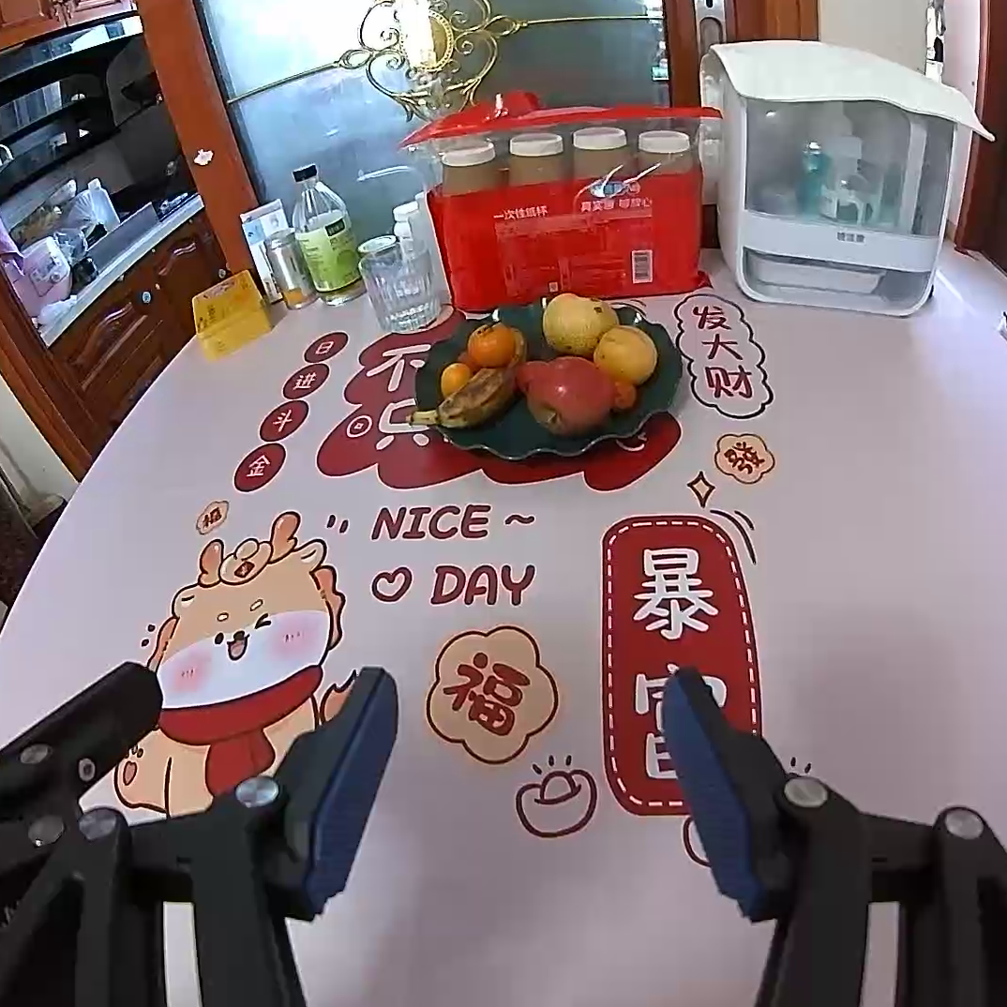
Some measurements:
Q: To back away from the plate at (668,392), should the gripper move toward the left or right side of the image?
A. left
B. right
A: A
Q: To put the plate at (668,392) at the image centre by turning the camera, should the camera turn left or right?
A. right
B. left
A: A
